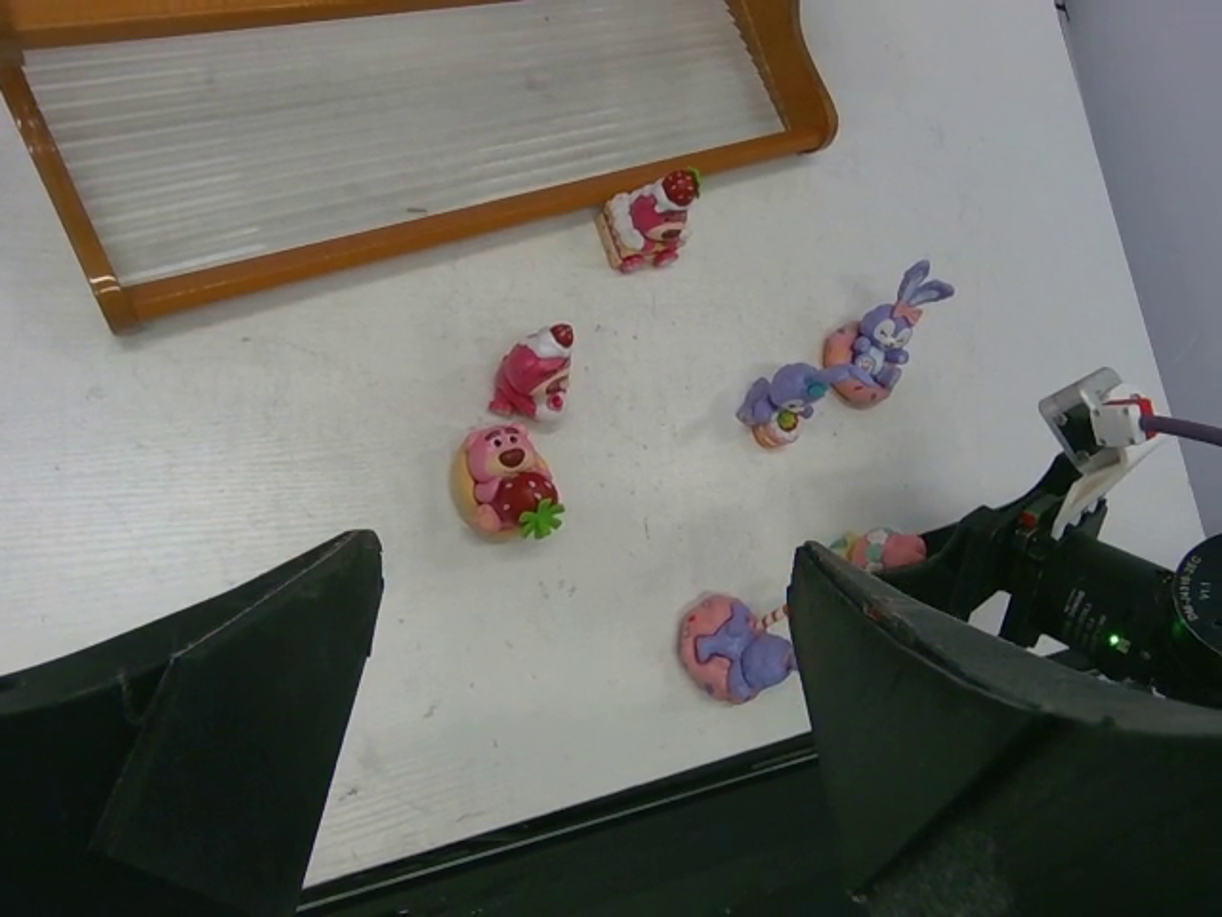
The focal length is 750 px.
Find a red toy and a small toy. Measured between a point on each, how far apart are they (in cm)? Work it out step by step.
Red toy: pixel (531, 377), depth ~ 39.6 cm
Small toy: pixel (642, 224), depth ~ 45.3 cm
Gap in the image plane ~ 11.7 cm
Depth gap = 45.3 - 39.6 = 5.7 cm
Distance = sqrt(gap in the image plane**2 + depth gap**2) = sqrt(11.7**2 + 5.7**2) = 13.0 cm
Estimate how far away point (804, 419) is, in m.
0.500
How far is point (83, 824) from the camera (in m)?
0.066
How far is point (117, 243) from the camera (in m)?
0.364
